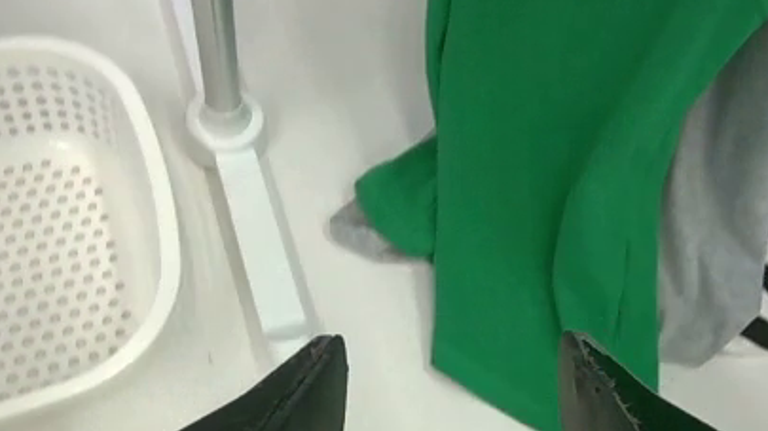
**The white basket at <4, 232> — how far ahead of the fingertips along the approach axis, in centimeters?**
24.2

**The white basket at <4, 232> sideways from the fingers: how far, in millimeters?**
left by 296

